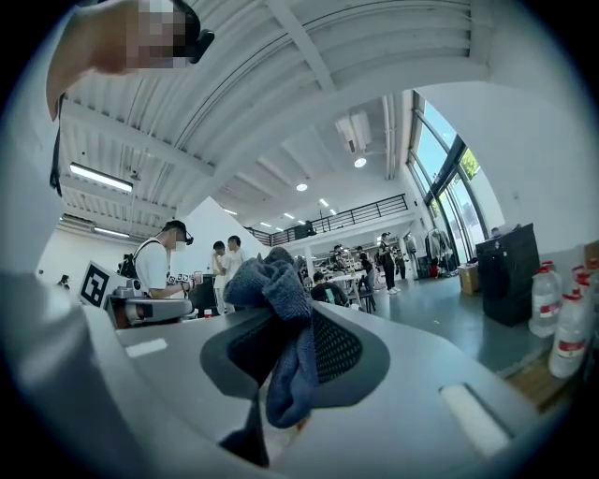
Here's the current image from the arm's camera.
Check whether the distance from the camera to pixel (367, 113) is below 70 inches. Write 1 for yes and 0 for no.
0

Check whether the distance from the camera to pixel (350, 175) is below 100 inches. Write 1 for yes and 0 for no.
0

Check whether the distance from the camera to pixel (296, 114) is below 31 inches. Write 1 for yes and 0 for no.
0

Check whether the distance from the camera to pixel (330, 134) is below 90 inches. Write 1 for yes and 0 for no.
0

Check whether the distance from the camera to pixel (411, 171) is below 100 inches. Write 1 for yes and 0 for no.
0

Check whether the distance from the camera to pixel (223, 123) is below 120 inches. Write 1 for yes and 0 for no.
1

